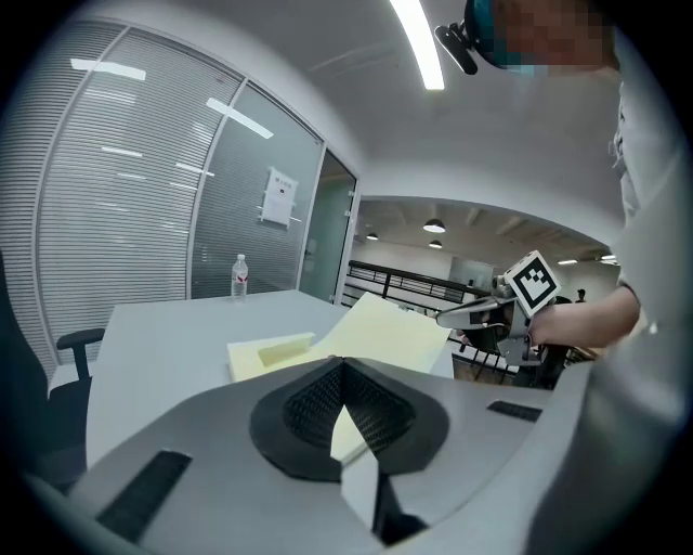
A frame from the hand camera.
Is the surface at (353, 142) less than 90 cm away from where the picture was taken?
No
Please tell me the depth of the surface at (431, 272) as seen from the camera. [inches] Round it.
Around 186 in
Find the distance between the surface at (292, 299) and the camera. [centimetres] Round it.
Around 92 cm
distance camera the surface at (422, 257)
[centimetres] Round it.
Around 482 cm
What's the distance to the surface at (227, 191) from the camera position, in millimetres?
Around 970 mm
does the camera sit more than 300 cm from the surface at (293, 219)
No
